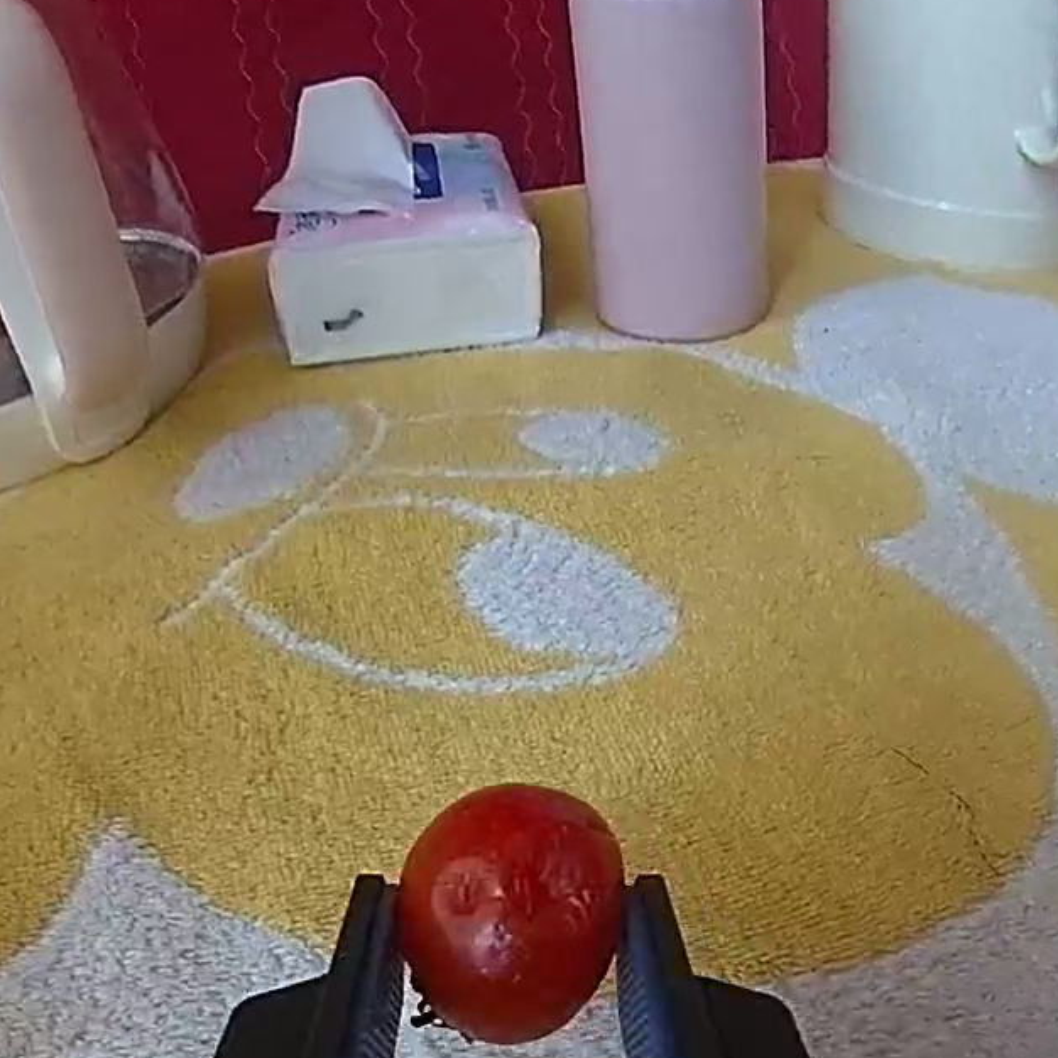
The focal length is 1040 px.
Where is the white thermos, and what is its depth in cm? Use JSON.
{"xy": [957, 0], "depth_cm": 32.6}
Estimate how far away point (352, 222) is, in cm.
33.7
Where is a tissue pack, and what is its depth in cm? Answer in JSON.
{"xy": [404, 254], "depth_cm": 33.5}
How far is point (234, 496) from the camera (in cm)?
29.2
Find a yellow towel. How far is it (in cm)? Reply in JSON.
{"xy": [683, 592], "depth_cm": 24.3}
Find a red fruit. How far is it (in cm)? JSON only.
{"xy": [514, 916], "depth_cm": 10.9}
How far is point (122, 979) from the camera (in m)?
0.176
